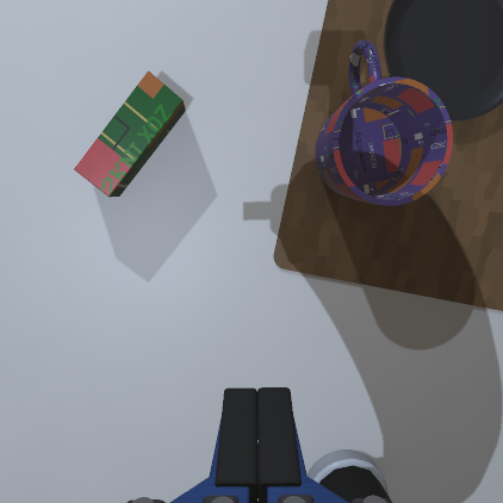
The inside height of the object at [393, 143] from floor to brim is 7.9 centimetres.
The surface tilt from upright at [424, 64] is 90 deg.
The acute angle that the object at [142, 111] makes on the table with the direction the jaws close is 50 deg.
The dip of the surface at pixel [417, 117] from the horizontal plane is 87 deg.
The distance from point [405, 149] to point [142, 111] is 24.7 centimetres.
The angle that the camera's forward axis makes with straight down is 9 deg.
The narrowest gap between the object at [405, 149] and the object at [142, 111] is 12.4 centimetres.
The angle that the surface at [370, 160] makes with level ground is 0 deg.
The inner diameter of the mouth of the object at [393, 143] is 9.0 centimetres.
